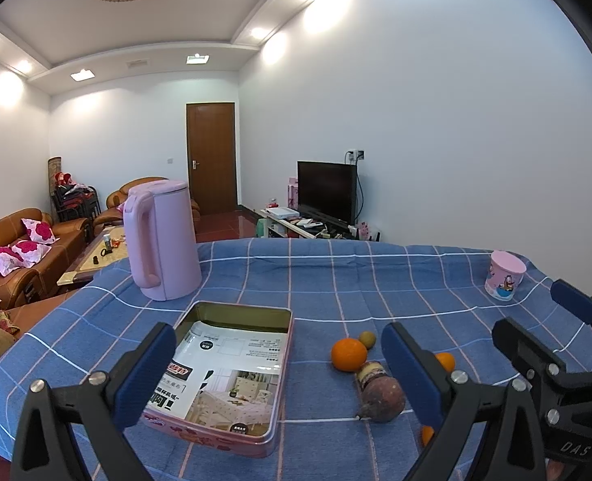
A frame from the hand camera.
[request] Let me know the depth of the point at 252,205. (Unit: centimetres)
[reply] 404
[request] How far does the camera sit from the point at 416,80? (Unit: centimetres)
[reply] 116
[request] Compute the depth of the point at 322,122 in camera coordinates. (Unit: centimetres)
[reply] 208
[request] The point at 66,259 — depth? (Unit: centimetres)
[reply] 171
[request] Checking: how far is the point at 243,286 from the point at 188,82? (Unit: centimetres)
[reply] 448
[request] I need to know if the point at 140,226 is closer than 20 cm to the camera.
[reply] No
